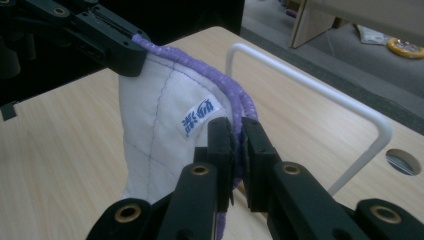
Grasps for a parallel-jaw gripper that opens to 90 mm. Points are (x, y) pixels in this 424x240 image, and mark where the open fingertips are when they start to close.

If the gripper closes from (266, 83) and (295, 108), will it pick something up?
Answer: No

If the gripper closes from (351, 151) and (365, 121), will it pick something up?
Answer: No

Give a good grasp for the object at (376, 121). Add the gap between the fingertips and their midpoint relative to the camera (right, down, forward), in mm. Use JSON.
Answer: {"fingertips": [[277, 106], [295, 92]], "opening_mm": 28, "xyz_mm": [69, -20, 198]}

